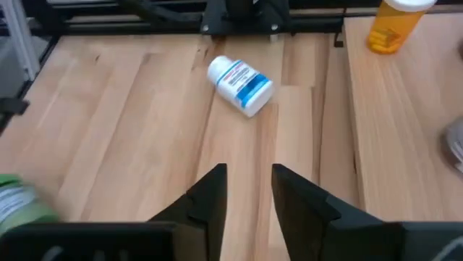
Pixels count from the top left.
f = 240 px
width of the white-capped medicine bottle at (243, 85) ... 5.1 centimeters
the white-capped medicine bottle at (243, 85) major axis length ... 9.0 centimeters
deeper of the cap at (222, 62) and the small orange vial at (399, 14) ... the cap
